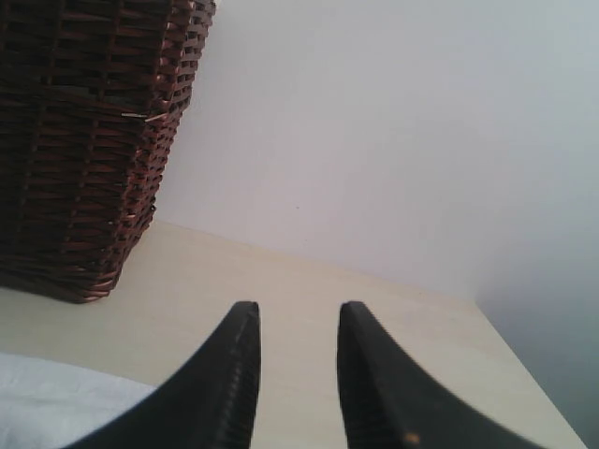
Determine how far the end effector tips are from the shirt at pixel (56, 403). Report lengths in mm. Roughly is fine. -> 301 mm
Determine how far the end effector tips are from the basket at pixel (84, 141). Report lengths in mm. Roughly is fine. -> 356 mm
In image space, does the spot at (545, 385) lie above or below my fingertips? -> below
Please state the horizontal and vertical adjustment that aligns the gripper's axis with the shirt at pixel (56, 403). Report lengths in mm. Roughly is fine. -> left: 173 mm, then down: 181 mm
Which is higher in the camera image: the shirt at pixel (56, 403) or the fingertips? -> the fingertips
